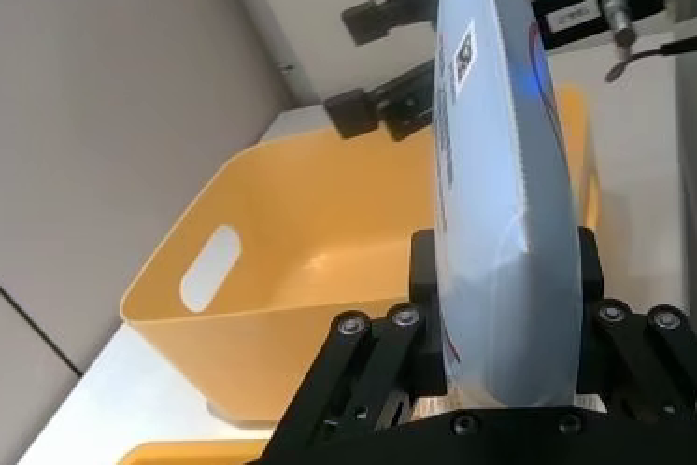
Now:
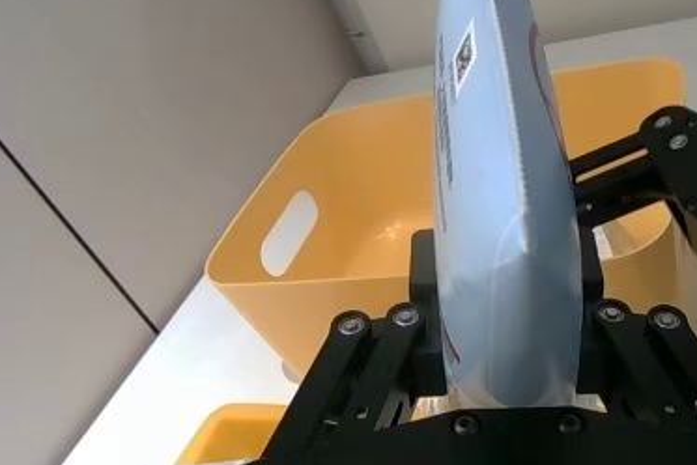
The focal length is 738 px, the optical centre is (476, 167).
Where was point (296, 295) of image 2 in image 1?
[218, 330]
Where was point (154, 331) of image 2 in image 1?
[77, 374]
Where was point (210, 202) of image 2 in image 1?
[136, 240]
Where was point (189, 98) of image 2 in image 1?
[112, 135]
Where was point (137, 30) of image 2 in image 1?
[55, 69]
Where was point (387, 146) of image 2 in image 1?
[309, 178]
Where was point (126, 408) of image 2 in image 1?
[46, 455]
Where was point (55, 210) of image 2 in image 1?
out of view
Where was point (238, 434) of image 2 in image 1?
out of view
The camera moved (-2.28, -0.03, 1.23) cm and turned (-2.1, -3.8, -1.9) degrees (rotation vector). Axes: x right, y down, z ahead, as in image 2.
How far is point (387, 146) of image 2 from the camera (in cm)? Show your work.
In image 1: (309, 178)
Lens distortion: small
Without the rotation = (309, 178) rotated by (2.1, 3.8, 1.9) degrees = (360, 146)
Disparity in x = 360 - 387 = -27 px
Pixels from centre = 360 - 476 = -116 px
Depth = (focal length × move right - pixels from centre × move ahead) / disparity = (738 × (-2.28) - (-116) × 1.23) / (-27) = (-1682.64 - (-142.68)) / (-27) = -1539.96 / (-27) = 57.0 cm
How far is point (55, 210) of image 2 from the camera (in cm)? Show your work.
In image 1: out of view, so can't triangulate
Depth by eye ≈ 57.1 cm
